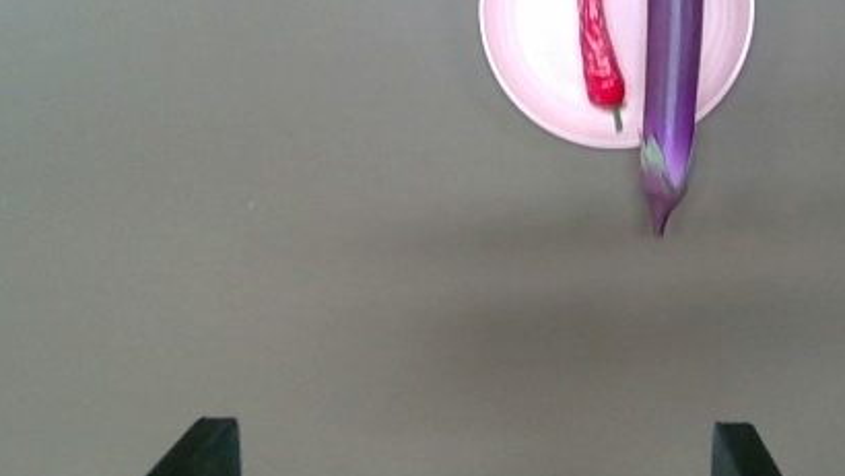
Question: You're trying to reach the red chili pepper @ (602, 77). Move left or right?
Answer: right

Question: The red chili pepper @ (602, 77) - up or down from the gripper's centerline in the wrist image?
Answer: up

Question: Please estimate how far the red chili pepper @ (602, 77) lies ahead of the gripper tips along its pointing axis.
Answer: 0.419m

